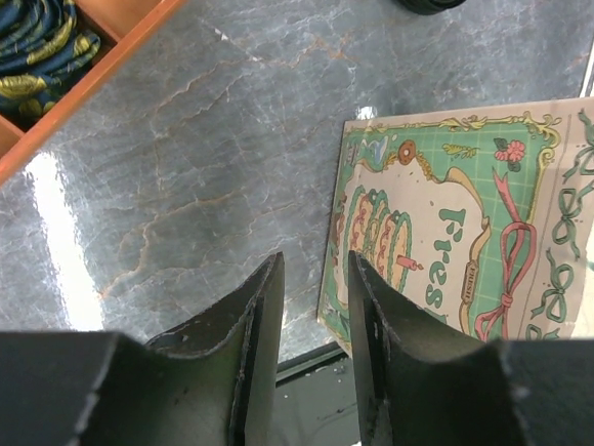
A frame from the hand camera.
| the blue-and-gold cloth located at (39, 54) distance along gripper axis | 14.0 centimetres. |
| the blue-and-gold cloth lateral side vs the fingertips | Left. |
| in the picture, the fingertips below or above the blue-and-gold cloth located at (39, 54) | Below. |
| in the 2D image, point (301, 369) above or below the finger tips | Below. |
